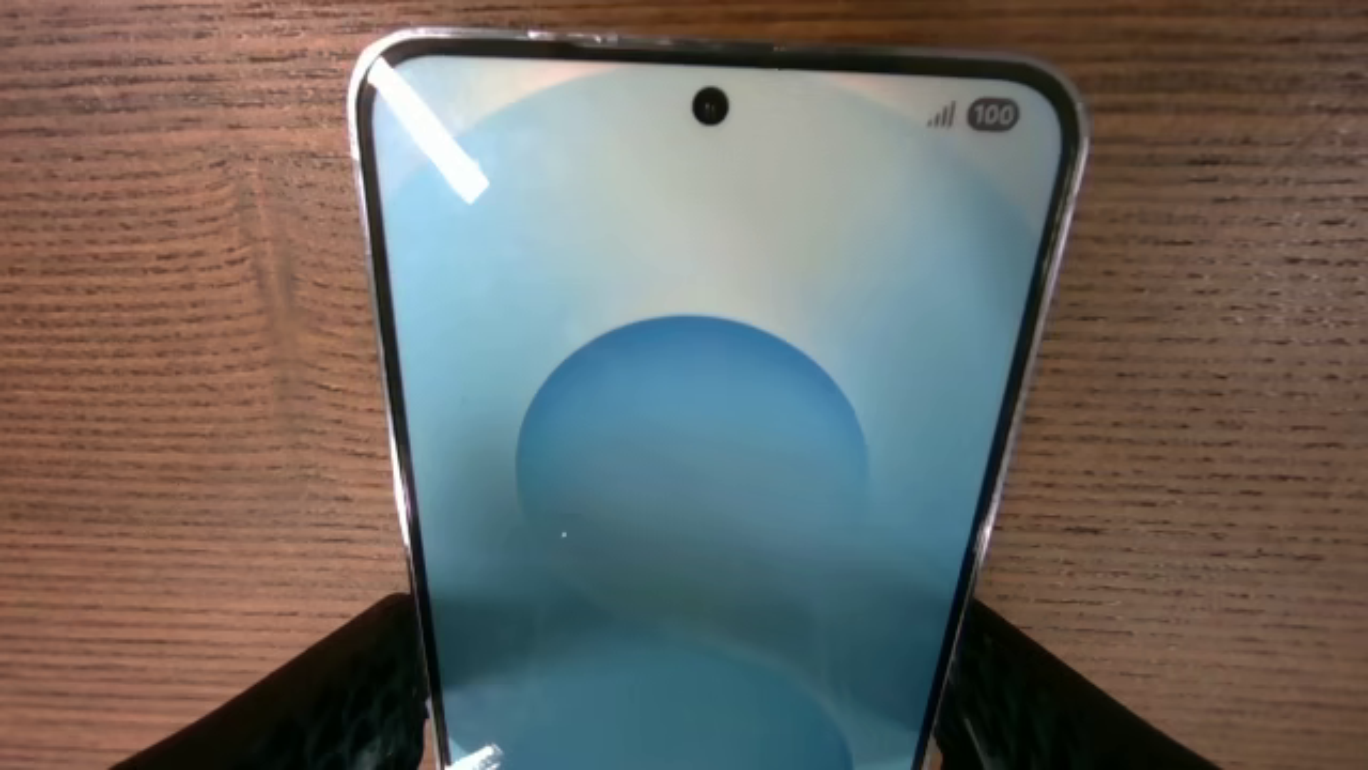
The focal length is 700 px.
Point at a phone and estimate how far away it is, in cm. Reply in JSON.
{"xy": [714, 238], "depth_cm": 6.9}
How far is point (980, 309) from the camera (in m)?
0.071
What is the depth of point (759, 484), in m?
0.078
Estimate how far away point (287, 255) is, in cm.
8.1
